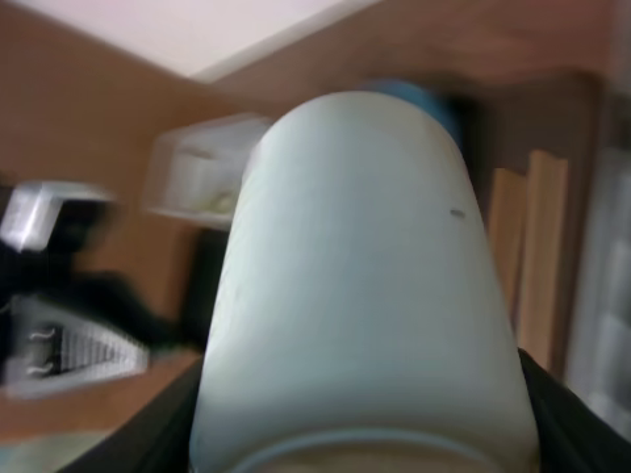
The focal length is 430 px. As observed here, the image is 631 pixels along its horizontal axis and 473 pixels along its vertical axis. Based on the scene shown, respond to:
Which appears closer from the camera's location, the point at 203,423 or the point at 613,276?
the point at 203,423

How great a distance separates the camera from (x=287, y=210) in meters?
0.079

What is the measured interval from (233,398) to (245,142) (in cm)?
66.7

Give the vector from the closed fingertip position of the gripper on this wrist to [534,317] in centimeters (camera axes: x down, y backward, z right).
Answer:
(2.5, -20.6, 15.3)

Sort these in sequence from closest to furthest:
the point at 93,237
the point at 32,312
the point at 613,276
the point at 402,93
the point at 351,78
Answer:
the point at 613,276
the point at 32,312
the point at 93,237
the point at 402,93
the point at 351,78

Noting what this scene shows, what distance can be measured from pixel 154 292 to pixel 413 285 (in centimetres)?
87.2

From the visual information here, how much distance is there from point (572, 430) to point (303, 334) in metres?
0.041

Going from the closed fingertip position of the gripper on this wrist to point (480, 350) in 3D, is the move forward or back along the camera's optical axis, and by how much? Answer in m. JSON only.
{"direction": "back", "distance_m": 0.030}

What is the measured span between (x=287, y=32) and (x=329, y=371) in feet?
2.332

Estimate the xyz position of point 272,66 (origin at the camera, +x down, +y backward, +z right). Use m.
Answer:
(-0.276, -0.698, -0.067)

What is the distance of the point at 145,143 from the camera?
3.144 ft

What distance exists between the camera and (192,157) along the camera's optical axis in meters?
0.774

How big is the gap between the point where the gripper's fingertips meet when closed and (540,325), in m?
0.255

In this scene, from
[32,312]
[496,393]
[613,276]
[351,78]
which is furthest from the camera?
[351,78]

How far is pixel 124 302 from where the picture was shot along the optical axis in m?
0.285

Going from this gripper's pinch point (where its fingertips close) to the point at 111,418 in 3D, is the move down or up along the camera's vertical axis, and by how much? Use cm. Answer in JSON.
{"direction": "down", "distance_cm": 35.9}

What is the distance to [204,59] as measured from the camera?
89.3 cm

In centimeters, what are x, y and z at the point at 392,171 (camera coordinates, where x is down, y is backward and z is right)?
(-1.2, -8.1, 1.5)

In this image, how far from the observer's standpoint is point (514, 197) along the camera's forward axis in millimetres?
330

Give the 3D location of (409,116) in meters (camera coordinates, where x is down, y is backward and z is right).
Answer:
(-0.026, -0.092, 0.021)

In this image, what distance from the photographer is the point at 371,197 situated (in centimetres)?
7.6

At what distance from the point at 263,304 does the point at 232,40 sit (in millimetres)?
807

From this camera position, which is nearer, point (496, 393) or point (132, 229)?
point (496, 393)

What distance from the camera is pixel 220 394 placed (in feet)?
0.222

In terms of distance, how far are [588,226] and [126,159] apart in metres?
0.900

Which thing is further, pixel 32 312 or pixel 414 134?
pixel 32 312

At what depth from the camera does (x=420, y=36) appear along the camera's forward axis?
1.473 ft
